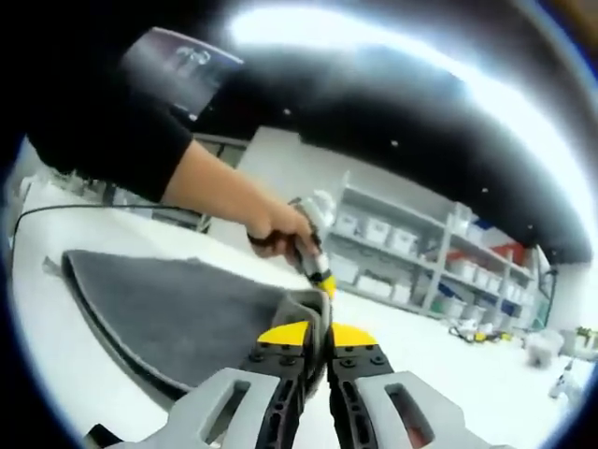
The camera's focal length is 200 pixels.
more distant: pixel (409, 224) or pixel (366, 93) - Pixel (409, 224).
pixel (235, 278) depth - 0.4 m.
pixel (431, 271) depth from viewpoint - 2.7 m.
